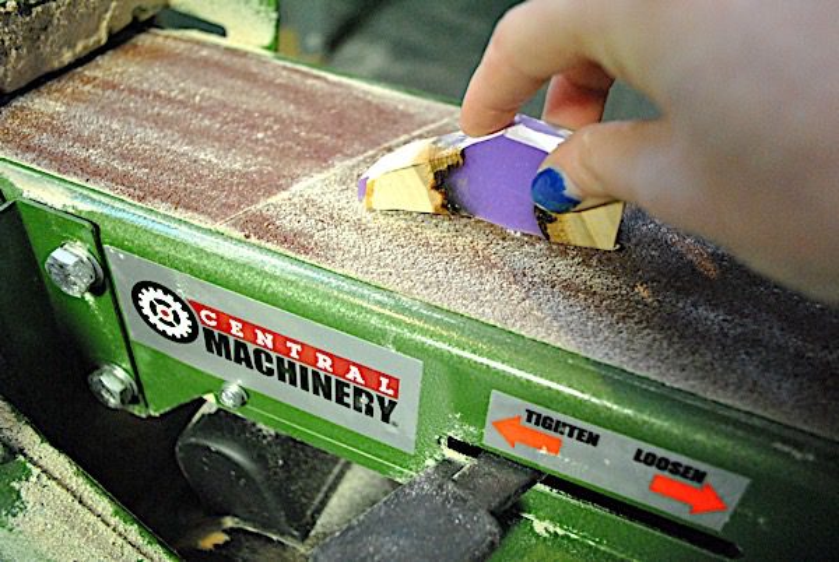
<question>real length of the arrow direction sticker at 614,460, in cm? Roughly is fine.</question>
<answer>6 cm</answer>
<question>Can u tell how long the white sticker at 270,351 is
I need it in cm. Roughly is fine.</question>
<answer>9 cm</answer>
<question>Please tell me how long the wooden block at 487,183 is. I need it in cm. Roughly is fine.</question>
<answer>7 cm</answer>
